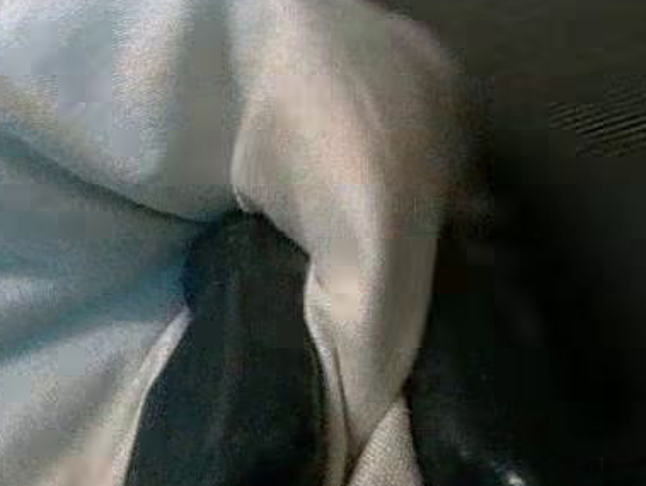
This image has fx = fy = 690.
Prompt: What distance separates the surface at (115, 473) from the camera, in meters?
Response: Roughly 0.078 meters.

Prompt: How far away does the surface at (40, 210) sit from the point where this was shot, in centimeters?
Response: Roughly 8.6 centimeters.

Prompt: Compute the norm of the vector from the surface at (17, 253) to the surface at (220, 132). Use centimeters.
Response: Roughly 3.3 centimeters.

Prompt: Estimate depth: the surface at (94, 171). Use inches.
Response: Roughly 3.2 inches.

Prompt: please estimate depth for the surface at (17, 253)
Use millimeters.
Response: Roughly 87 millimeters.

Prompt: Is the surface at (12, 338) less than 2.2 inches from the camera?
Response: Nope.

